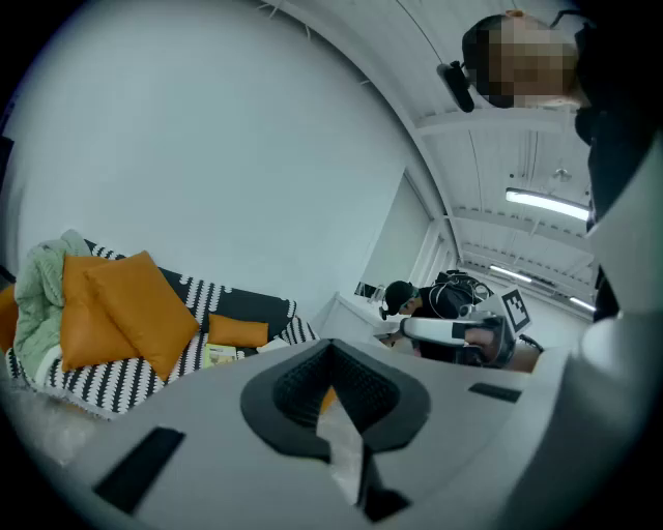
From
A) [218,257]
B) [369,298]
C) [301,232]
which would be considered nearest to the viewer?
[218,257]

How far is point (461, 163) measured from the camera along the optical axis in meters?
1.49

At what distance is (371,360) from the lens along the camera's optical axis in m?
0.08

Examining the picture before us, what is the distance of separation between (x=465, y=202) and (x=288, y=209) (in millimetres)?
3025

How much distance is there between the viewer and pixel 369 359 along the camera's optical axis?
80 mm

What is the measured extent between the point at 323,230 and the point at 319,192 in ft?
0.98

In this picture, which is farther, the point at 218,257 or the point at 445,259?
the point at 445,259

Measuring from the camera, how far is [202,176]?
0.66m

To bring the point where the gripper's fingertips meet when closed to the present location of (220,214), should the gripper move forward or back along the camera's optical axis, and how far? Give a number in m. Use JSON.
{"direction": "forward", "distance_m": 0.667}

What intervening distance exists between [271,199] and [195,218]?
479 mm

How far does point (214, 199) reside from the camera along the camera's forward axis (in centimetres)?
73.7

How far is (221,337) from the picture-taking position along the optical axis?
0.72 metres

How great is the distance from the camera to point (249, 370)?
6.5cm

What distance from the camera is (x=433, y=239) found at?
275.9cm

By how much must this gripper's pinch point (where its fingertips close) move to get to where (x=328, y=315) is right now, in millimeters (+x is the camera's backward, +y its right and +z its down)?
(-1389, -24, 443)

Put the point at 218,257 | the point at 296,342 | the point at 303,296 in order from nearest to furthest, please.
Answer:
the point at 218,257
the point at 296,342
the point at 303,296

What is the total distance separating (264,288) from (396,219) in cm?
189.6

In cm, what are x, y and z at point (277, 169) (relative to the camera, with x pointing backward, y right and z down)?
(-89.5, -34.7, -62.6)

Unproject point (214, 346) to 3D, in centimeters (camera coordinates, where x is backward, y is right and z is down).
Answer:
(-66.7, -61.7, 43.5)

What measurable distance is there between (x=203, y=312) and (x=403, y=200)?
8.373 ft

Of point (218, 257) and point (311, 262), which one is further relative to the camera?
point (311, 262)

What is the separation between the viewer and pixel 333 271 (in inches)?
54.87

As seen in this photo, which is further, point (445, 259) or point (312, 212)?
point (445, 259)

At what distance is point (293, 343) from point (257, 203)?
949 millimetres

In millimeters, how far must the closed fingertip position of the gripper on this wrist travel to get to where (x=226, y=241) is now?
986

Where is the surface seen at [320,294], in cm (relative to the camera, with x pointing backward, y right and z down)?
(-137.4, -8.8, 26.3)

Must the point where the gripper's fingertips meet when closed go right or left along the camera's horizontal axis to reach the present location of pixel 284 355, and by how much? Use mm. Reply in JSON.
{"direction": "left", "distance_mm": 36}
